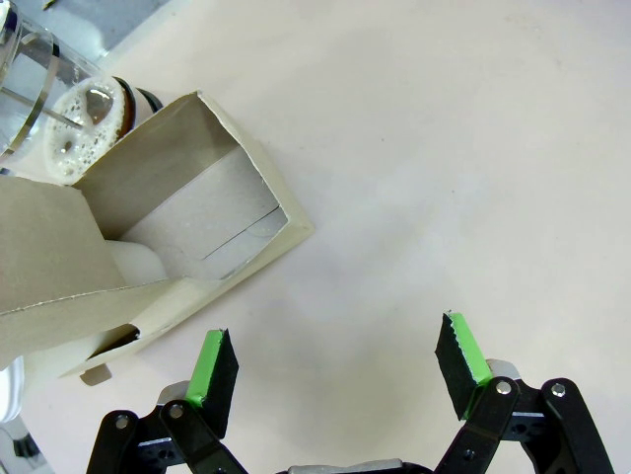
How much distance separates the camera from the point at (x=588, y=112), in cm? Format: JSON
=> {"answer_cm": 21.7}
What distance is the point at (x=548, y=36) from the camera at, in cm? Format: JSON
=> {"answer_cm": 22.4}
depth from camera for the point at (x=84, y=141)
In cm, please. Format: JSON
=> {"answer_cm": 17.8}
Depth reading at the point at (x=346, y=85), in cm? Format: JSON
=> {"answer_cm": 24.8}
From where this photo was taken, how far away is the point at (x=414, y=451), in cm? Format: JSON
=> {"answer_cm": 22.5}
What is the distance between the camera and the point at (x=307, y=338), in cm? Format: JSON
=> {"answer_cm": 24.2}
